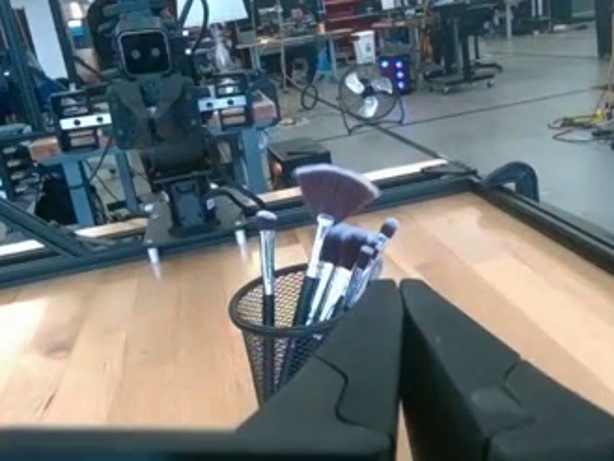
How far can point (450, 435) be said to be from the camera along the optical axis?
0.071 m

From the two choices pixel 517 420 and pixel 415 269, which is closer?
pixel 517 420

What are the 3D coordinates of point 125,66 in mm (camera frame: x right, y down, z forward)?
(-168, -154, 570)

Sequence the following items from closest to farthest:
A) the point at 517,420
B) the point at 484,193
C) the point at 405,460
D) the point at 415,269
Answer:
the point at 517,420 < the point at 405,460 < the point at 415,269 < the point at 484,193

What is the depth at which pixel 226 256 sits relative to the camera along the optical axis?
74.1cm

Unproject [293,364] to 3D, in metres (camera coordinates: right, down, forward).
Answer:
(-0.007, 0.075, 0.340)

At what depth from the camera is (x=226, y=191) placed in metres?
0.797

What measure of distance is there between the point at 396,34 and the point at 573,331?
189.35 inches

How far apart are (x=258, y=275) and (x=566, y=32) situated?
5222 mm

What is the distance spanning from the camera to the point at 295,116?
475.6 cm

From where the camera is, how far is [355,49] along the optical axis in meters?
4.850

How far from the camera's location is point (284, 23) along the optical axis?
4785mm

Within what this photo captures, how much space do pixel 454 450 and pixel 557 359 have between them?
0.396m

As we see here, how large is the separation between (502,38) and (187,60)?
516.4 cm

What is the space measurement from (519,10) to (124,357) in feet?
16.968

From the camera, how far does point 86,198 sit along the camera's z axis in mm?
2195

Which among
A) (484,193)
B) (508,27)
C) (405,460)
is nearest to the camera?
(405,460)

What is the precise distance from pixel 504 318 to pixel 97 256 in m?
0.535

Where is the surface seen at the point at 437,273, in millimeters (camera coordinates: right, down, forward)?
(129, 42, 589)

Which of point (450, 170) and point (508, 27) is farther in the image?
point (508, 27)

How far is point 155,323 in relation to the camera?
60.6 cm

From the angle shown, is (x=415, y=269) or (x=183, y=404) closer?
(x=183, y=404)

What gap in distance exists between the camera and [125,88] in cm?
56.4
